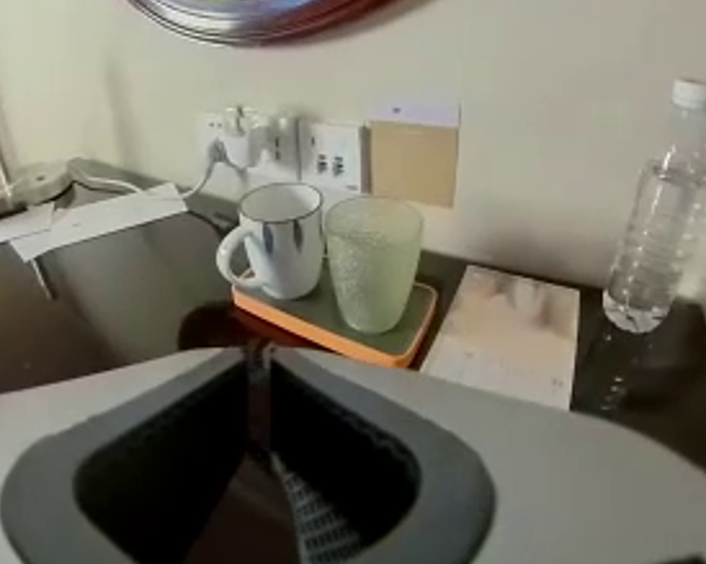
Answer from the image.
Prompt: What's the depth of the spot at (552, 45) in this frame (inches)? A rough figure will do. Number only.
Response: 12

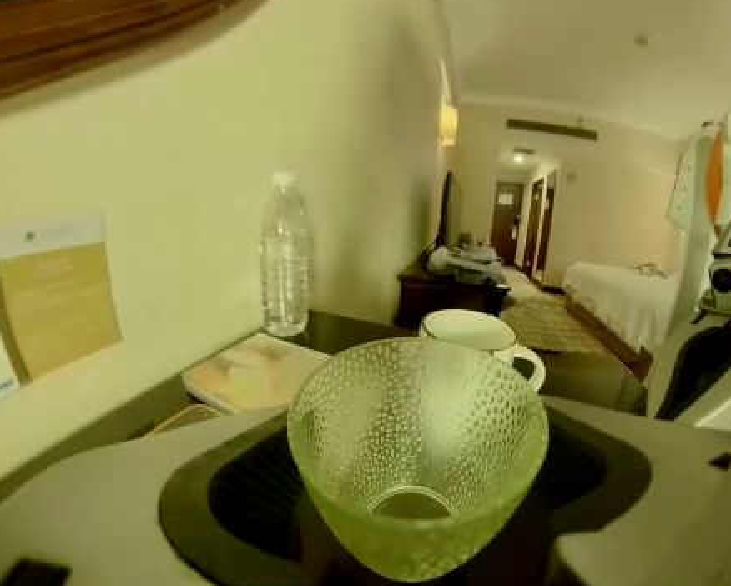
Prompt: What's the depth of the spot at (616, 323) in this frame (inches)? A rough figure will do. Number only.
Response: 73

